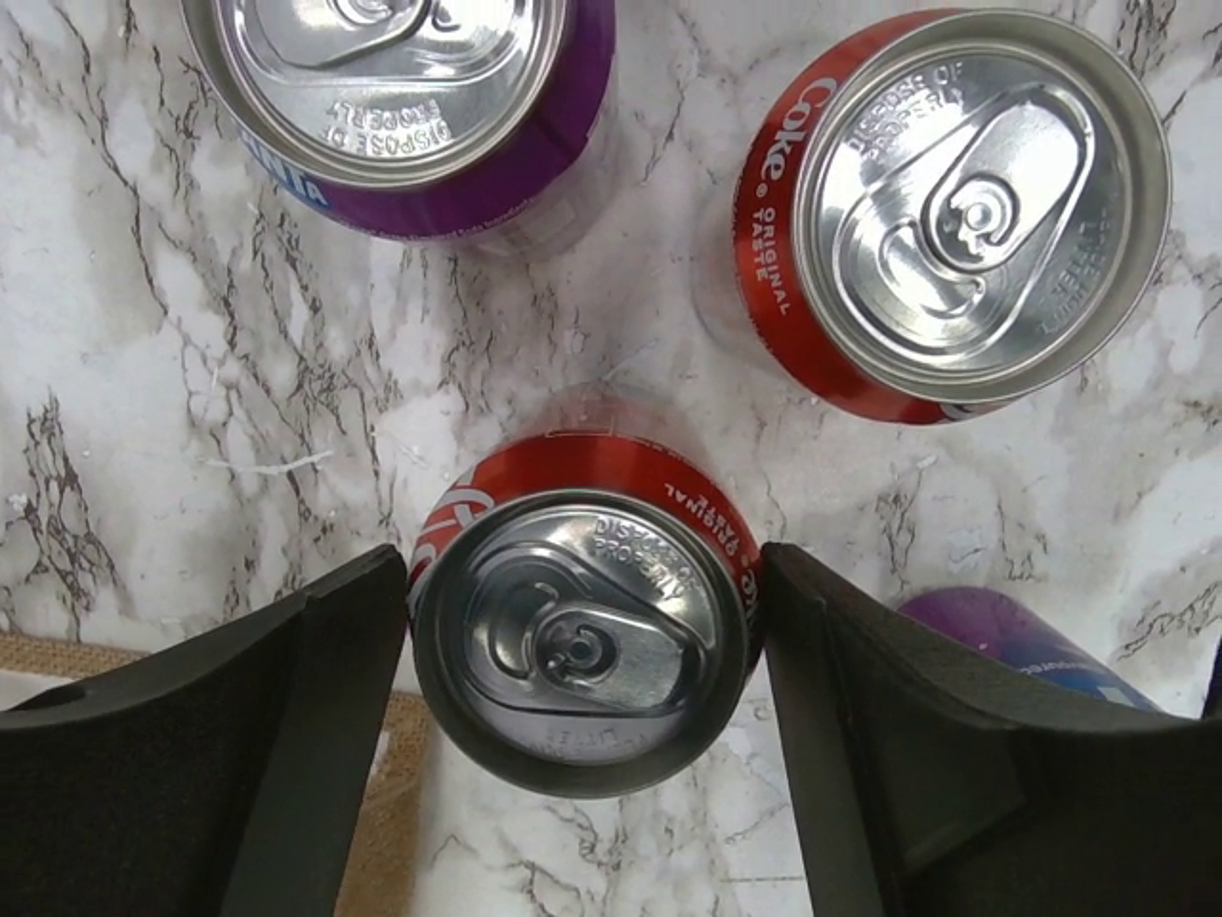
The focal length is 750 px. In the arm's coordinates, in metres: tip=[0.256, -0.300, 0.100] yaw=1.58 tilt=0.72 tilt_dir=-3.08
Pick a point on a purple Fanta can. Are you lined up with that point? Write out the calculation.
Purple Fanta can: at (982, 619)
Spot straight below the gripper: (581, 561)
Offset right in the image ~ 0.107 m
Offset up in the image ~ -0.032 m
Image right, in the arm's axes = (cos(yaw), sin(yaw)) = (cos(1.58), sin(1.58)) = (-0.009, 1.000)
Image up, in the arm's axes = (-sin(yaw), cos(yaw)) = (-1.000, -0.009)
Move = offset right * image right + offset up * image up = 0.107 * (-0.009, 1.000) + (-0.032) * (-1.000, -0.009) = (0.031, 0.107) m
Target = tip + move = (0.256, -0.300) + (0.031, 0.107) = (0.287, -0.193) m
Distance to move = sqrt(0.031**2 + 0.107**2) = 0.111 m
Lined up (within 0.02 m)? 0.111 >= 0.02, so no
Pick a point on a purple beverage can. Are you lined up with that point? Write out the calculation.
Purple beverage can: at (413, 119)
Spot straight below the gripper: (581, 561)
Offset right in the image ~ -0.020 m
Offset up in the image ~ 0.074 m
Image right, in the arm's axes = (cos(yaw), sin(yaw)) = (cos(1.58), sin(1.58)) = (-0.009, 1.000)
Image up, in the arm's axes = (-sin(yaw), cos(yaw)) = (-1.000, -0.009)
Move = offset right * image right + offset up * image up = -0.020 * (-0.009, 1.000) + 0.074 * (-1.000, -0.009) = (-0.074, -0.021) m
Target = tip + move = (0.256, -0.300) + (-0.074, -0.021) = (0.182, -0.321) m
Distance to move = sqrt((-0.074)**2 + (-0.021)**2) = 0.077 m
Lined up (within 0.02 m)? 0.077 >= 0.02, so no
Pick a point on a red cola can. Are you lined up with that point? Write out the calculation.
Red cola can: at (940, 230)
Spot straight below the gripper: (581, 561)
Offset right in the image ~ 0.055 m
Offset up in the image ~ 0.059 m
Image right, in the arm's axes = (cos(yaw), sin(yaw)) = (cos(1.58), sin(1.58)) = (-0.009, 1.000)
Image up, in the arm's axes = (-sin(yaw), cos(yaw)) = (-1.000, -0.009)
Move = offset right * image right + offset up * image up = 0.055 * (-0.009, 1.000) + 0.059 * (-1.000, -0.009) = (-0.059, 0.054) m
Target = tip + move = (0.256, -0.300) + (-0.059, 0.054) = (0.197, -0.246) m
Distance to move = sqrt((-0.059)**2 + 0.054**2) = 0.080 m
Lined up (within 0.02 m)? 0.080 >= 0.02, so no
